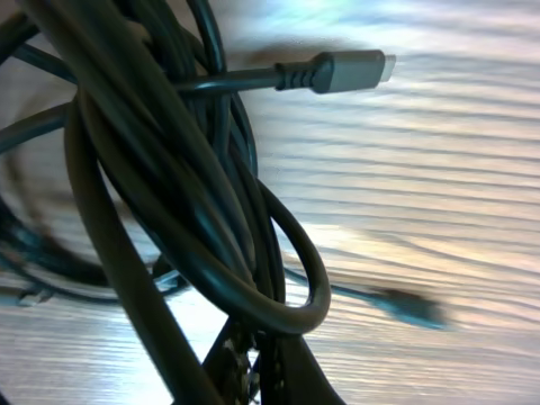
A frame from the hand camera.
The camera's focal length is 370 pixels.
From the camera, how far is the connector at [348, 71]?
Estimated at 13 centimetres.
